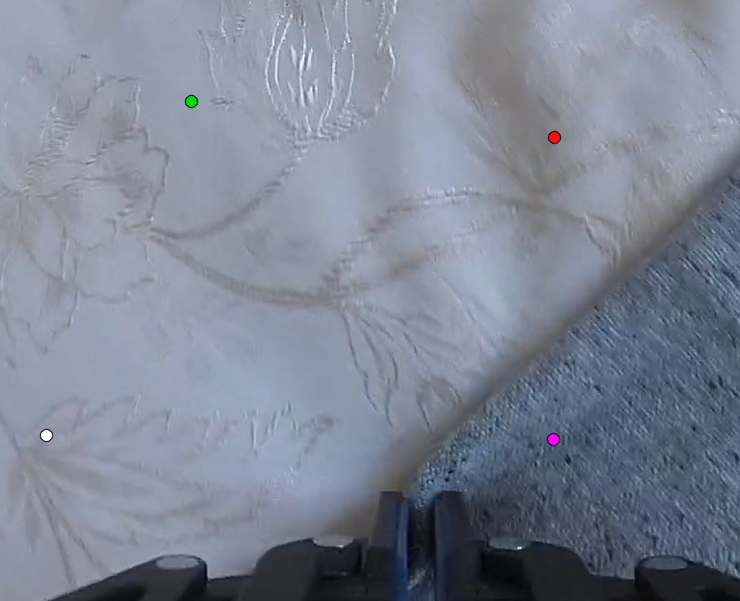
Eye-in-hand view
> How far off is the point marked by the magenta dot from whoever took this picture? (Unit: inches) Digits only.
5.4
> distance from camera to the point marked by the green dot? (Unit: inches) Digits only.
6.2
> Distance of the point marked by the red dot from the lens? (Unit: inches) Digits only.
5.5
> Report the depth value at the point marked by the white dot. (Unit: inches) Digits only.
6.2
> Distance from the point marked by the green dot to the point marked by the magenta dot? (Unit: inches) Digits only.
4.3
